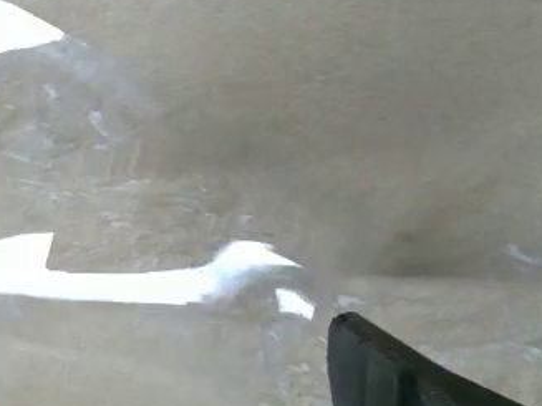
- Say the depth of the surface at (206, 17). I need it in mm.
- 148 mm
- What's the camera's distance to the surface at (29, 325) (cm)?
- 19.6 cm
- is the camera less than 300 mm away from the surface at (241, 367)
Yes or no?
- Yes
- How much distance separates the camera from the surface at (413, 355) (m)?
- 0.119 m
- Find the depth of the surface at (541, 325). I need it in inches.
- 6.4 in
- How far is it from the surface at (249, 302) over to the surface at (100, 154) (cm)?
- 5.1 cm
